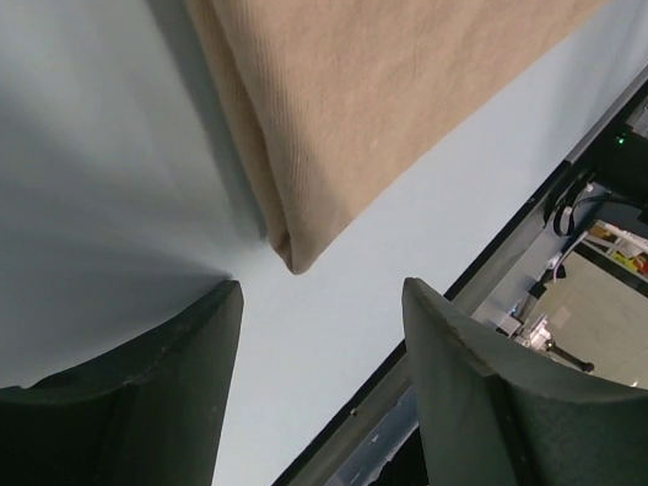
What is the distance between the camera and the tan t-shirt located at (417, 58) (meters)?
0.129 meters
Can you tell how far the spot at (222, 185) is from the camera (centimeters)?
11.6 centimeters
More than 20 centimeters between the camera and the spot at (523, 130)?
yes
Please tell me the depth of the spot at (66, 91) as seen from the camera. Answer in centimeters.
7.4 centimeters
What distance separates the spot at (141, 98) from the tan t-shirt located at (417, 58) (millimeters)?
78 millimeters
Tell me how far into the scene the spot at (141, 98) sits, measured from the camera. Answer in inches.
3.3 inches
